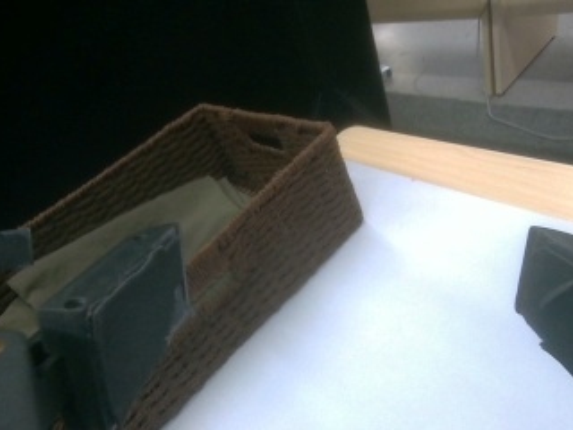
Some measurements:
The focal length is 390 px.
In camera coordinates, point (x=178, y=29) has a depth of 114.3 cm.
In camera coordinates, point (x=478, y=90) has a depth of 170.5 cm.
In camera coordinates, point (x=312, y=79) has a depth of 153.7 cm.
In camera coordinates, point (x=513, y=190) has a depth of 39.7 cm.
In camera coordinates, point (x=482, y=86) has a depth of 171.8 cm.
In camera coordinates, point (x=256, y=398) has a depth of 32.6 cm.
